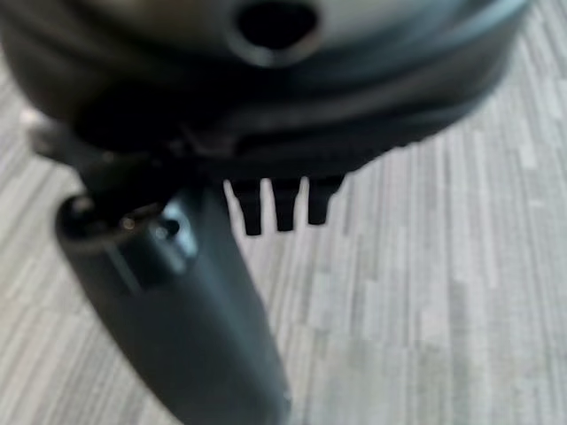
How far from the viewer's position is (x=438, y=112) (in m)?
0.057

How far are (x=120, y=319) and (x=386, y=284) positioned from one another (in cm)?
59.5

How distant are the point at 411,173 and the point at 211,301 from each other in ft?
2.416

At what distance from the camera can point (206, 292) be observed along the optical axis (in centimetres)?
7.5

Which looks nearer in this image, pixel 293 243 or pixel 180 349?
pixel 180 349

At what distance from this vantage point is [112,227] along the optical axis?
0.066 metres

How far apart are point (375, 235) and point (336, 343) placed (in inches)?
10.29

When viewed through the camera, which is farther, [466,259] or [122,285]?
[466,259]

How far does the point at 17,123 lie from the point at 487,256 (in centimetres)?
137.2

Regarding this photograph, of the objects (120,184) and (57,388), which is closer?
(120,184)

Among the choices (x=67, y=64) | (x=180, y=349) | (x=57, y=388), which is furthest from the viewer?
(x=57, y=388)

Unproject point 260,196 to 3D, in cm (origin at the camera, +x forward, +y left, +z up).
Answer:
(12.2, 1.0, 1.2)

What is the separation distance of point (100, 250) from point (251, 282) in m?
0.049

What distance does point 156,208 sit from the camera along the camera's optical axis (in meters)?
0.065

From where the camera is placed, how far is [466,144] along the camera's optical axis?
0.720 m

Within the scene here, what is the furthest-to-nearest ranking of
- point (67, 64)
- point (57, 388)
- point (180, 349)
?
point (57, 388)
point (180, 349)
point (67, 64)

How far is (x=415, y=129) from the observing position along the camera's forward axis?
6.0cm

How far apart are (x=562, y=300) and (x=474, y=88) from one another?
2.524 ft

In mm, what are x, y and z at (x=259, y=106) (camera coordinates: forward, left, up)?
(53, 5, 23)

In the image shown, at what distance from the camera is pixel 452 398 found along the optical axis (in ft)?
1.643

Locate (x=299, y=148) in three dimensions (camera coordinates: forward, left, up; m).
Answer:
(0.061, -0.004, 0.017)

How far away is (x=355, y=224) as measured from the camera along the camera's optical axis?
650 mm

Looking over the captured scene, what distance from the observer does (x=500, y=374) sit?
0.512 meters
